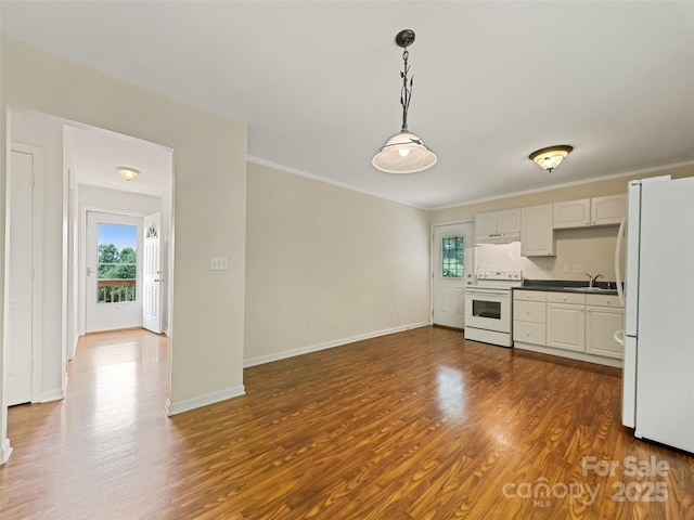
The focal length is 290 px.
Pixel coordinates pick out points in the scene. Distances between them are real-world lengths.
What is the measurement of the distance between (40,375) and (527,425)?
4.13 m

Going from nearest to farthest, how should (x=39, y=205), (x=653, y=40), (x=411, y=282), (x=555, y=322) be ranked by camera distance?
(x=653, y=40)
(x=39, y=205)
(x=555, y=322)
(x=411, y=282)

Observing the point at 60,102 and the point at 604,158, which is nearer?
the point at 60,102

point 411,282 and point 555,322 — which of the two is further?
point 411,282

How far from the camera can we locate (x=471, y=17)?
1603 mm

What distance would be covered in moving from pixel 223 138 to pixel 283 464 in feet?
8.79

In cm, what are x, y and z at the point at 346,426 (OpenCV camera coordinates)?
(0, 128, 225)

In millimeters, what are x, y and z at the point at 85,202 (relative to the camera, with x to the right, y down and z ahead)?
(-4478, -992, 4992)

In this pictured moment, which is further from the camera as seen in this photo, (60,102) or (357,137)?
(357,137)

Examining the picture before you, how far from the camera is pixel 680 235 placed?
2.00 m

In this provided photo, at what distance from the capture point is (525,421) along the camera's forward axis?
2.32 m

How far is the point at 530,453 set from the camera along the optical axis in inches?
75.8

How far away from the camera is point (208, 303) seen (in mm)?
2609

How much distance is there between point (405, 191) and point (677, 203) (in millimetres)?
3469

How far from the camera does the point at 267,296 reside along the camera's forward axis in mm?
3799

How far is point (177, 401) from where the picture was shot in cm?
242

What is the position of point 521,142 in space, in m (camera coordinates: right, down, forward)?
(1.89, -1.28, 3.18)

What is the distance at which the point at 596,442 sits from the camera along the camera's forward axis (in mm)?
2055

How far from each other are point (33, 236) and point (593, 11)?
4335 millimetres

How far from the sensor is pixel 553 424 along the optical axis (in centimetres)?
229

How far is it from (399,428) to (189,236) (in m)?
2.32

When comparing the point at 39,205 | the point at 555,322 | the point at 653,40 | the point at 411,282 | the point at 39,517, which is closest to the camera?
the point at 39,517

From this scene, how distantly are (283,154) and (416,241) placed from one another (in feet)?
11.5
